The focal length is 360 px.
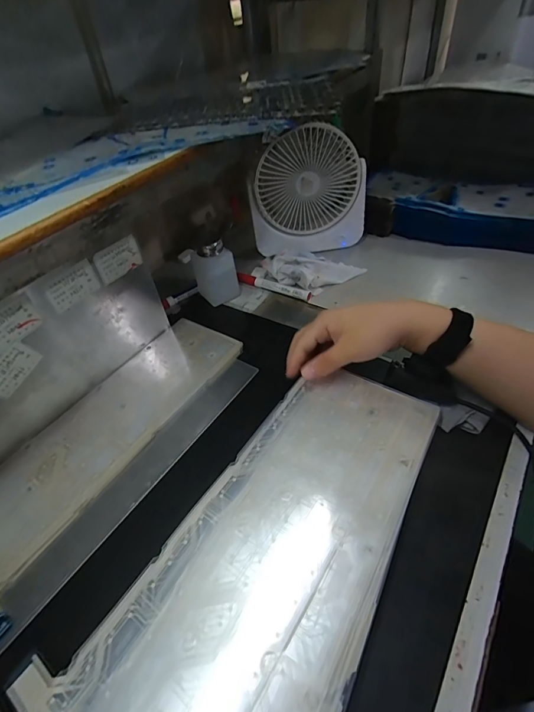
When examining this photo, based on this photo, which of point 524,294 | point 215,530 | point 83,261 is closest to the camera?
point 215,530

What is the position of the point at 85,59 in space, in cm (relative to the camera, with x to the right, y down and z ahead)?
(-25.2, -41.3, 50.7)

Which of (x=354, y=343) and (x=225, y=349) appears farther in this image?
(x=225, y=349)

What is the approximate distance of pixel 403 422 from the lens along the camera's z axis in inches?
14.47

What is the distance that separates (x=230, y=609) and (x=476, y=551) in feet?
0.66

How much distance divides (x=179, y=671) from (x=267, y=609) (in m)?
0.07

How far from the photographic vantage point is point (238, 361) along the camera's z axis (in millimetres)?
492

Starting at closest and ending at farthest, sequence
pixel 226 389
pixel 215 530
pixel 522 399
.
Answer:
pixel 215 530, pixel 522 399, pixel 226 389

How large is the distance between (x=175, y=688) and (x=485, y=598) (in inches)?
9.40

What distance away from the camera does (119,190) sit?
30.4 cm

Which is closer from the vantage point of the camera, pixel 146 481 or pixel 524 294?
pixel 146 481

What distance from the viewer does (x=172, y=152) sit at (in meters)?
0.34

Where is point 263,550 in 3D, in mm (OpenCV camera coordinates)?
(-3, 160, 298)

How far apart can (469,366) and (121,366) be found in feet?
1.41

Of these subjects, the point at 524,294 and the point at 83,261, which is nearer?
the point at 83,261

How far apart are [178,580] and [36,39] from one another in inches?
25.05

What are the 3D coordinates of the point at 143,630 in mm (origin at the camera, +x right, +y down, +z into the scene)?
(-92, 205, 271)

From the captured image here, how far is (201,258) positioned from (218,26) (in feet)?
1.53

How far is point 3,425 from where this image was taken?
405mm

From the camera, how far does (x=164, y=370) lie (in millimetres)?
495

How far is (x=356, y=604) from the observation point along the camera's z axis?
26.7 cm

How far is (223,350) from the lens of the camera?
502 millimetres

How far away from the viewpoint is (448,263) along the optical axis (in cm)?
62.2
